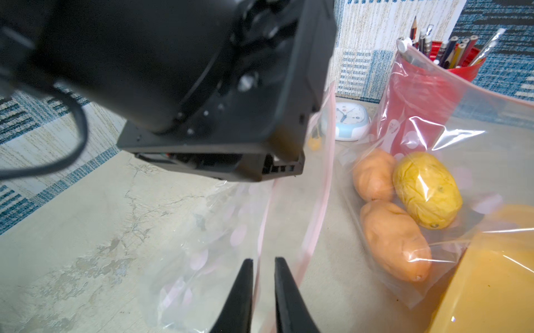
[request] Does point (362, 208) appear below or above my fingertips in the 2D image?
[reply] above
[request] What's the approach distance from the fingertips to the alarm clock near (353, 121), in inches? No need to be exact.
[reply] 13
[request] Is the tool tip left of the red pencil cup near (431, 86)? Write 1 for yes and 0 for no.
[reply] 1
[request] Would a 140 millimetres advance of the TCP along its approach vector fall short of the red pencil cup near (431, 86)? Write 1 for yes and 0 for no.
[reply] 1
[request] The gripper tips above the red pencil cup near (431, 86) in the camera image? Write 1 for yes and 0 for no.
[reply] 0
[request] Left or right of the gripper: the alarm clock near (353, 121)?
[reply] right
